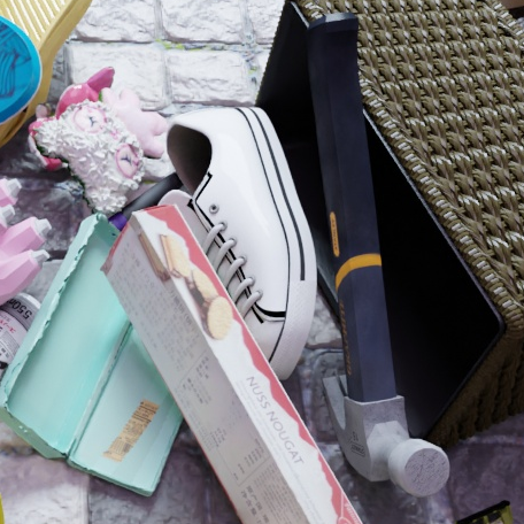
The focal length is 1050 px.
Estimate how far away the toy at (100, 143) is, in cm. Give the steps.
Edges: (42, 165), (136, 94)
True span across the view ≈ 9.5 cm
Span in pixels = sqrt((136 - 42)^2 + (165 - 94)^2) = 118 px
Depth = focal length * true span / span in pixels = 1050 * 9.5 / 118 = 84.5 cm
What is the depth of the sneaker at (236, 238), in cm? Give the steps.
Edges: (198, 109), (289, 375)
True span across the view ≈ 21.4 cm
Span in pixels = sqrt((289 - 198)^2 + (375 - 109)^2) = 281 px
Depth = focal length * true span / span in pixels = 1050 * 21.4 / 281 = 80.0 cm
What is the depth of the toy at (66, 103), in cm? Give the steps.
Edges: (108, 67), (47, 169)
True span across the view ≈ 10.1 cm
Span in pixels = sqrt((108 - 47)^2 + (169 - 67)^2) = 119 px
Depth = focal length * true span / span in pixels = 1050 * 10.1 / 119 = 89.1 cm
